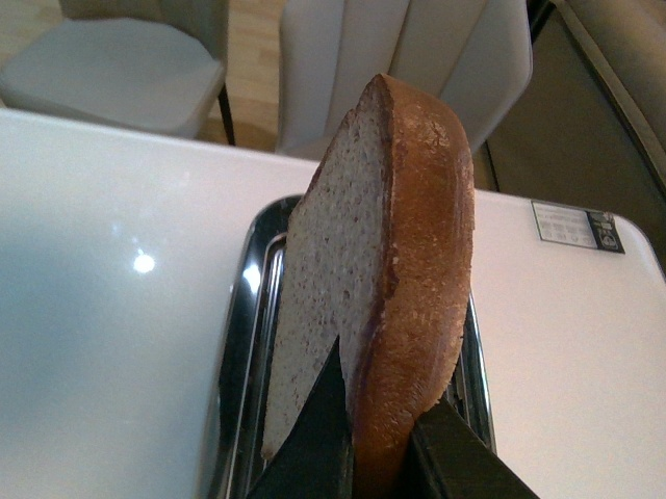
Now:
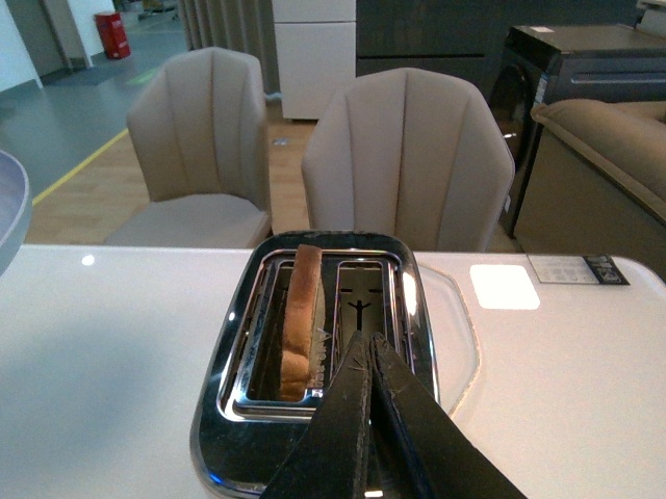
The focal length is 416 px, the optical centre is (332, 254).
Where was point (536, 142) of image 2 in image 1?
[540, 24]
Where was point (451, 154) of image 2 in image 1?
[462, 40]
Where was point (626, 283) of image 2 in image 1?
[622, 251]
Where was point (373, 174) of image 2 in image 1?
[364, 45]
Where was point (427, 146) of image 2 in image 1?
[437, 22]
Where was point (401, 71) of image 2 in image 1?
out of view
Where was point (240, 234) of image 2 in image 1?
[189, 89]
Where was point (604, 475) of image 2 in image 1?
[571, 469]
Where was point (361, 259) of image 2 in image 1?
hidden
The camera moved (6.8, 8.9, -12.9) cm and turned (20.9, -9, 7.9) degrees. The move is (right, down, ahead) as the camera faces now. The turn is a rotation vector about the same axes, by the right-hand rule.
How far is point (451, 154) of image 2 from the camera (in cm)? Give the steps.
Match in image 1: (462, 40)
Lens distortion: small
With the camera's turn undone = (462, 40) rotated by (-20.9, 9, -7.9) degrees = (499, 183)
Disparity in x = 499 − 451 = 48 px
Pixels from centre = 499 − 332 = 167 px
Depth = (focal length × move right − pixels from centre × move ahead) / disparity = (416 × 6.8 − 167 × (-12.9)) / 48 = (2828.8 − (-2154.3)) / 48 = 4983.1 / 48 = 103.8 cm
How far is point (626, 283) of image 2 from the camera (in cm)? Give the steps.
Match in image 1: (622, 251)
Lens distortion: small
With the camera's turn undone = (622, 251) rotated by (-20.9, 9, -7.9) degrees = (759, 365)
Disparity in x = 759 − 626 = 133 px
Pixels from centre = 759 − 332 = 427 px
Depth = (focal length × move right − pixels from centre × move ahead) / disparity = (416 × 6.8 − 427 × (-12.9)) / 133 = (2828.8 − (-5508.3)) / 133 = 8337.1 / 133 = 62.7 cm
